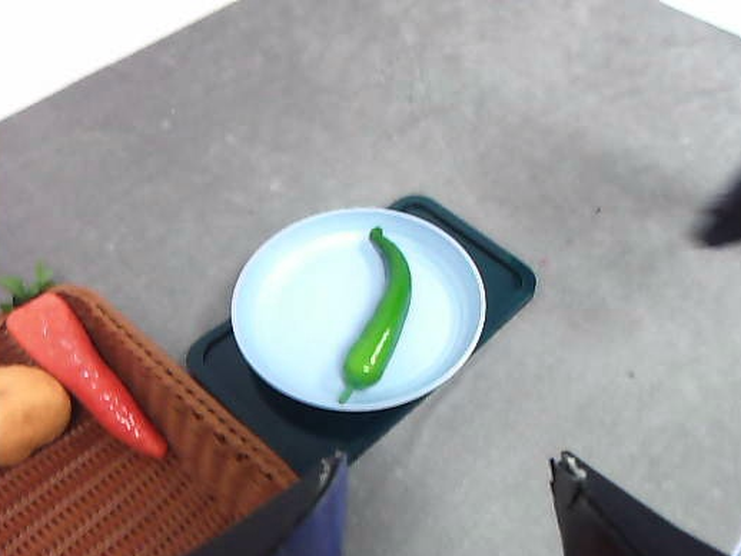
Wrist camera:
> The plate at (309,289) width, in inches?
~7.9 inches
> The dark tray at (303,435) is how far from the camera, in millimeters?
~478 millimeters
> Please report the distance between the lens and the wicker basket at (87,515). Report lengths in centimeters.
~43.2 centimeters
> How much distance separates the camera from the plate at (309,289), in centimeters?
~55.5 centimeters
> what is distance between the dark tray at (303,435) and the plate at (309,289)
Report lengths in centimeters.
~13.9 centimeters
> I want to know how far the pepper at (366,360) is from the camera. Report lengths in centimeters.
~49.5 centimeters
